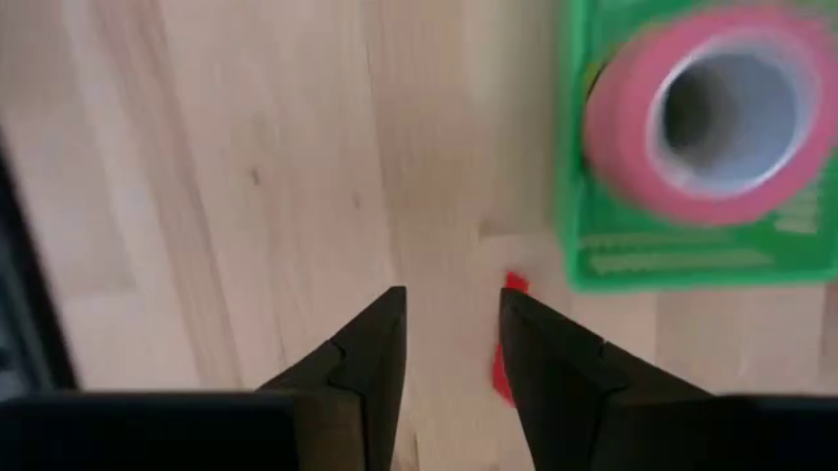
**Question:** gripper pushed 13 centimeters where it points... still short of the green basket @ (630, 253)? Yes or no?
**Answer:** No.

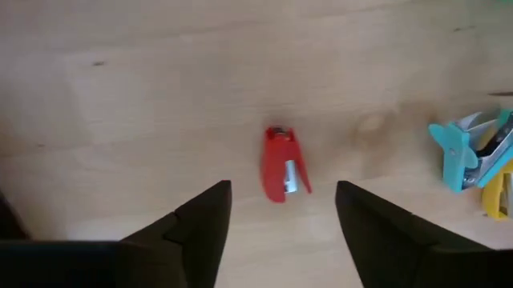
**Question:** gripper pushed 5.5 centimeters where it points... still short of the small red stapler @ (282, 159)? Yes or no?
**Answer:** No.

